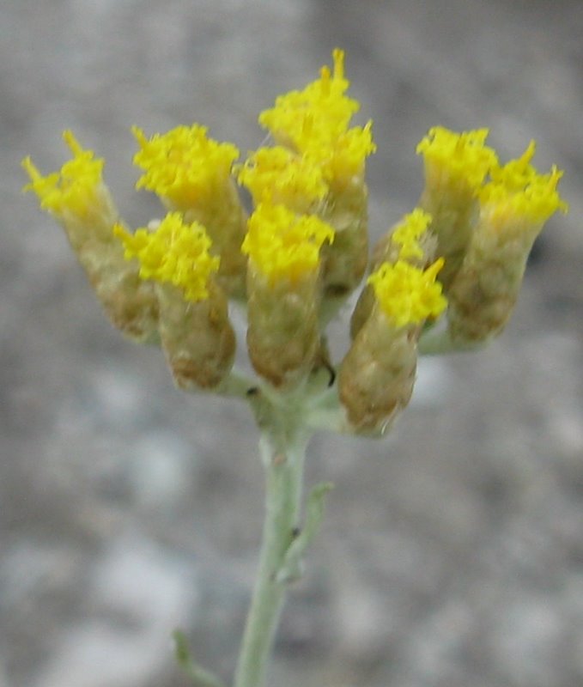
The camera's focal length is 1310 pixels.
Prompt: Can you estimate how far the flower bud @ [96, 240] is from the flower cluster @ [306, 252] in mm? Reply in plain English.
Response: Estimated: 7 millimeters.

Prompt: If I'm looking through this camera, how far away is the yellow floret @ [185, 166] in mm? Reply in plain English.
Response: 35 millimeters or so.

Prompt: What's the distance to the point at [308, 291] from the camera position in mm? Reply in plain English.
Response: I'd say 34 millimeters.

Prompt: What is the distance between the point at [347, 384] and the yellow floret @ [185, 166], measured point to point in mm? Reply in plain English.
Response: Just about 7 millimeters.

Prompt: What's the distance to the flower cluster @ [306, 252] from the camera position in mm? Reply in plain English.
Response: Looks like 33 millimeters.

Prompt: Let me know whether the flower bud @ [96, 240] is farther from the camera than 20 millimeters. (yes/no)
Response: Yes.

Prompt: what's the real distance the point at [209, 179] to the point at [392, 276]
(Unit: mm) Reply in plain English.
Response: Roughly 6 millimeters in a straight line.

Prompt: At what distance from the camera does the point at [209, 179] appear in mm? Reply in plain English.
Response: I'd say 35 millimeters.

